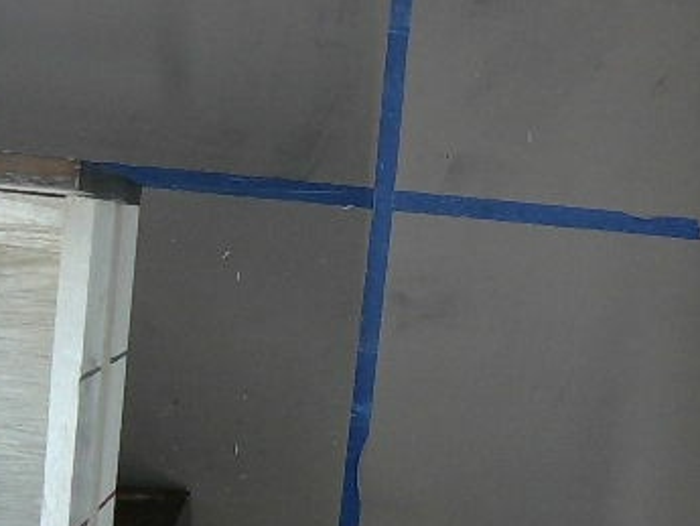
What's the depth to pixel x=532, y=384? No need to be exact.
461 mm
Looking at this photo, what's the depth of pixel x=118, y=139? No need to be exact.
451 mm
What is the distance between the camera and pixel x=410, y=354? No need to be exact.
460 mm
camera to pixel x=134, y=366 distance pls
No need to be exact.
462 mm
